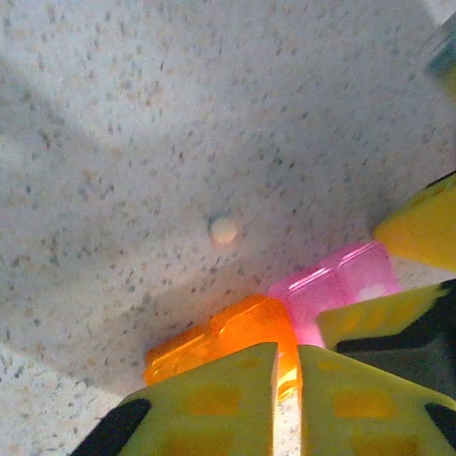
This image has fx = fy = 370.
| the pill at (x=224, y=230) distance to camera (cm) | 15.8 |
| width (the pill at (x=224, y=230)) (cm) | 1.1 |
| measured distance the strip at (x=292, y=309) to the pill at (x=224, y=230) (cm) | 4.4 |
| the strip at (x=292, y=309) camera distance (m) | 0.151 |
